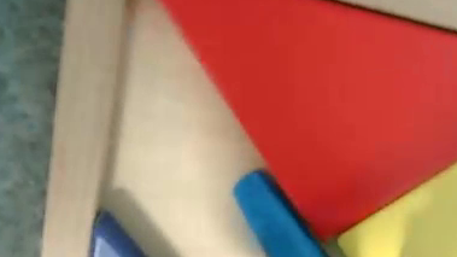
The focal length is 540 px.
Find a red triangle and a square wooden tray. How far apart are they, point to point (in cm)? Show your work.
Red triangle: pixel (357, 101), depth: about 11.2 cm
Square wooden tray: pixel (111, 124), depth: about 11.0 cm
Gap across the image: about 5.0 cm
Depth gap = 11.2 - 11.0 = 0.2 cm
Total distance = sqrt(gap across the image^2 + depth gap^2) = sqrt(5.0^2 + 0.2^2) = 5.0 cm
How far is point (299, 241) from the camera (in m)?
0.112
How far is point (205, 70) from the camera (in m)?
0.107
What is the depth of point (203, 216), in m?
0.124
